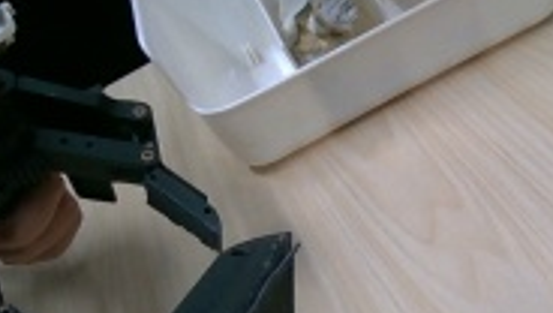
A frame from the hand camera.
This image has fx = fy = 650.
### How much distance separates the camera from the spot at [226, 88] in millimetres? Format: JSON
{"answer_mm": 472}

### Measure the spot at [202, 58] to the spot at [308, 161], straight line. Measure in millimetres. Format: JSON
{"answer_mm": 132}

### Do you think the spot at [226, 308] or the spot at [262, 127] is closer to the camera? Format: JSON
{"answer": "spot at [226, 308]"}

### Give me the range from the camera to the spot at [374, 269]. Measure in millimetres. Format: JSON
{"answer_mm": 290}

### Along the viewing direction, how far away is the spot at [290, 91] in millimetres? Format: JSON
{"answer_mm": 352}

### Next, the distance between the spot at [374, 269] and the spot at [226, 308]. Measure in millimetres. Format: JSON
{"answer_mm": 219}

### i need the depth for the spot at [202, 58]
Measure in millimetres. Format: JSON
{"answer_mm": 468}

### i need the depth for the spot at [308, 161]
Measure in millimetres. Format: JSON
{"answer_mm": 376}

